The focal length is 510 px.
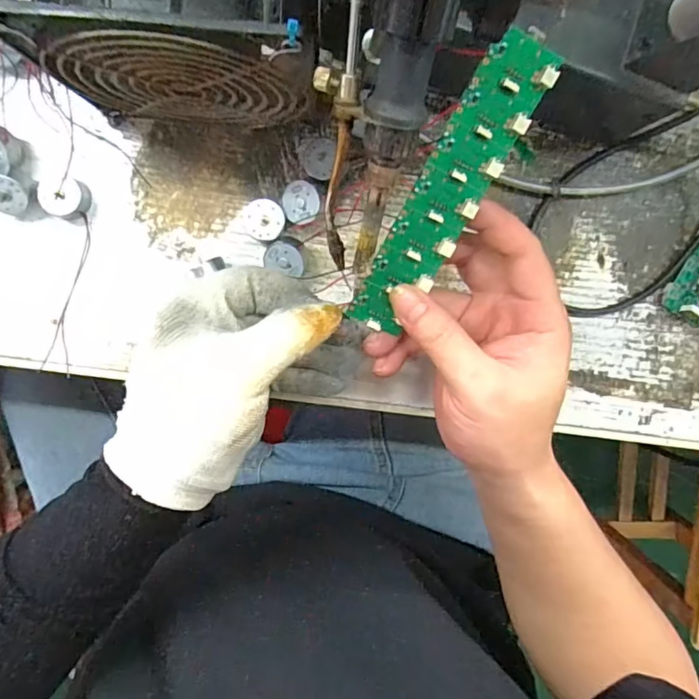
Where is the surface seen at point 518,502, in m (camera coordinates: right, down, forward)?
(0.088, 0.080, 0.267)

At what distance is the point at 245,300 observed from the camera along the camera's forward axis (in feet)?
0.81

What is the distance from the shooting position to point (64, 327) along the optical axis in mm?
301

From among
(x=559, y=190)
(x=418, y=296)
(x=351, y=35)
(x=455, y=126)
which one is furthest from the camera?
(x=559, y=190)

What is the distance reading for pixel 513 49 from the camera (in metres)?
0.20

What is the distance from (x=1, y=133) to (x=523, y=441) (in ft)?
1.03

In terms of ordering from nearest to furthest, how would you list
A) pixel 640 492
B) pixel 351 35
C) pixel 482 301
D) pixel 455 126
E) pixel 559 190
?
pixel 351 35, pixel 455 126, pixel 482 301, pixel 559 190, pixel 640 492

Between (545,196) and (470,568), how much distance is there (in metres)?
0.31

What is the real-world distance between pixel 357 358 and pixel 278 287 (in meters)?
0.05

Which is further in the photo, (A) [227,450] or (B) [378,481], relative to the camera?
(B) [378,481]

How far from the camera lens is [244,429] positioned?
224 mm

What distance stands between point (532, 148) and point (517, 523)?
218mm

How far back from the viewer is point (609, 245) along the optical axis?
31.8cm

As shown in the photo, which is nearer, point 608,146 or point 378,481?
point 608,146

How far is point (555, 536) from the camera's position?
27.5 centimetres

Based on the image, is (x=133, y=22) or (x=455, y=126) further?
(x=455, y=126)

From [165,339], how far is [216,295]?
32mm

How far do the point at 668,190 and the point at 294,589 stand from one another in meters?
0.34

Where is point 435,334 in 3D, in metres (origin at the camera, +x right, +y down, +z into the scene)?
(0.040, -0.007, 0.236)

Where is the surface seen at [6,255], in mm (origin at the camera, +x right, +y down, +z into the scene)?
(-200, -55, 296)

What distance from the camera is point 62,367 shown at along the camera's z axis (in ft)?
0.99

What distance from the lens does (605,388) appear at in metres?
0.33

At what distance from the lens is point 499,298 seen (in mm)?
260
